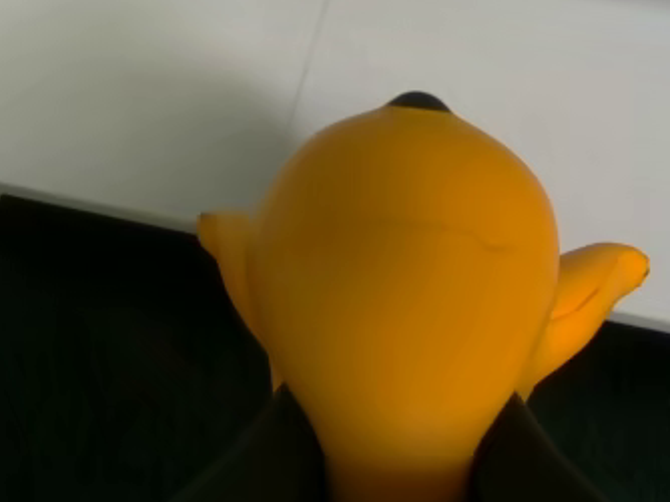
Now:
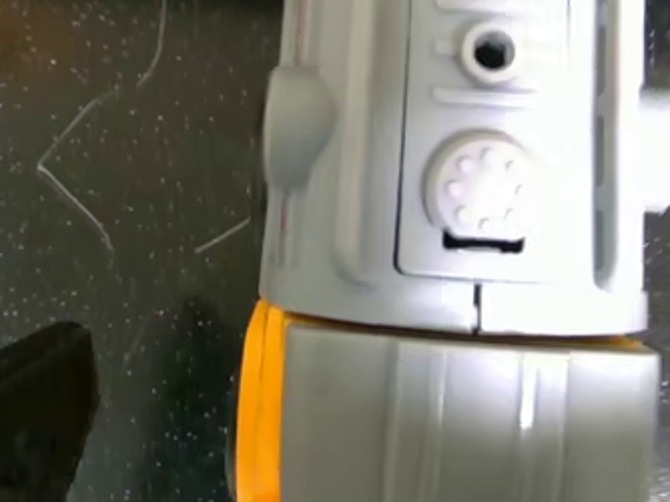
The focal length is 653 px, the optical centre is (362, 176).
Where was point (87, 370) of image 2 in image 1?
on the gripper
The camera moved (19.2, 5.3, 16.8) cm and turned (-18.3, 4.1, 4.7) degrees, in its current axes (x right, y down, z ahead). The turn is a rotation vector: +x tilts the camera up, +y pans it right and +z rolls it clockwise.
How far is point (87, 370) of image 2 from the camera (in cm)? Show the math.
In image 1: it moves with the camera, so can't triangulate
Depth: about 9.6 cm
